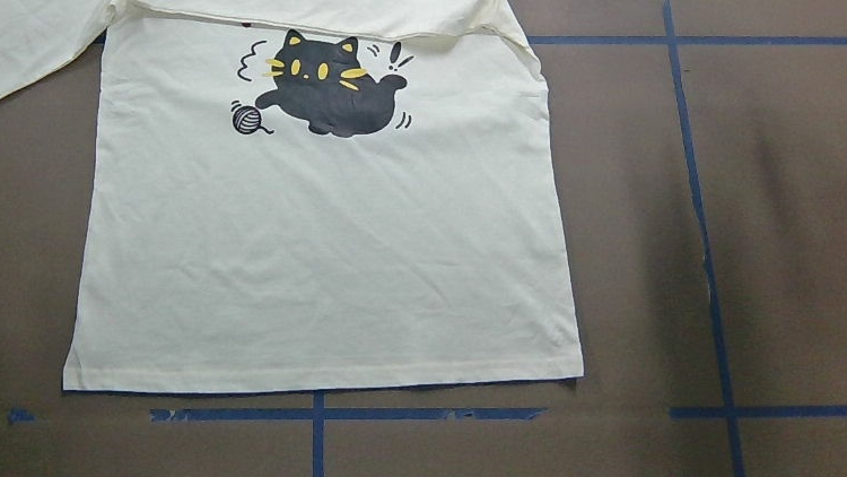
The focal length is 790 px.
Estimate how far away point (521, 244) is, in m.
0.816
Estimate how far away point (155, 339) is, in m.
0.778
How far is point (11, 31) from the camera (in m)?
0.896
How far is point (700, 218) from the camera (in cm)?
82.6
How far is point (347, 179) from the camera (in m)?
0.837
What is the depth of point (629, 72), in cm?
88.9
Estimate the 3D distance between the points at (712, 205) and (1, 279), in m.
0.736
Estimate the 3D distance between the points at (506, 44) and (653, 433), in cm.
42.6
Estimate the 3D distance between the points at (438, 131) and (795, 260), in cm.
39.1
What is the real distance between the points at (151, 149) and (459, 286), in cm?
35.5
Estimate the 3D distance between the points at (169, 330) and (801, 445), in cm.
61.8
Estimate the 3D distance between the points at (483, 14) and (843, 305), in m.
0.474
